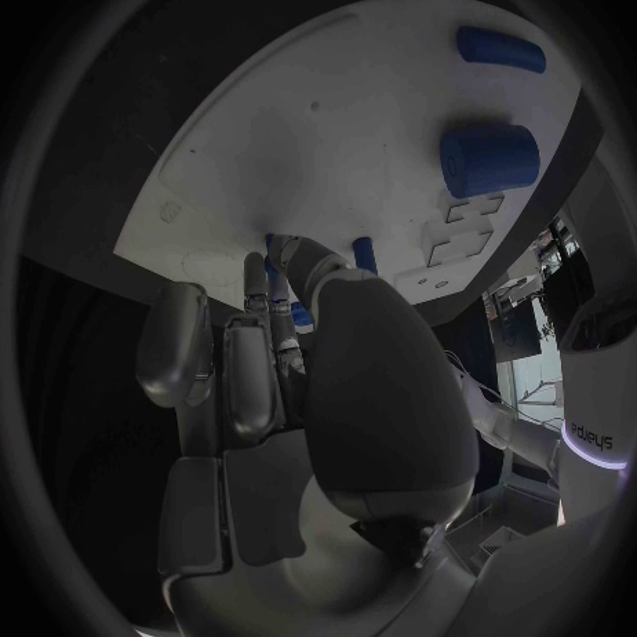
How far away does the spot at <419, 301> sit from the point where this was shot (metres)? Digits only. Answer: 0.343
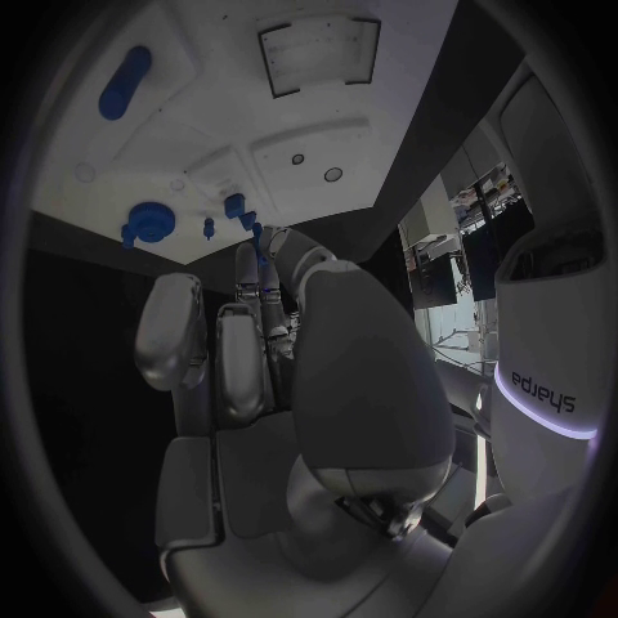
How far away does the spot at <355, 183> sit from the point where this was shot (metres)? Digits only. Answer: 0.207
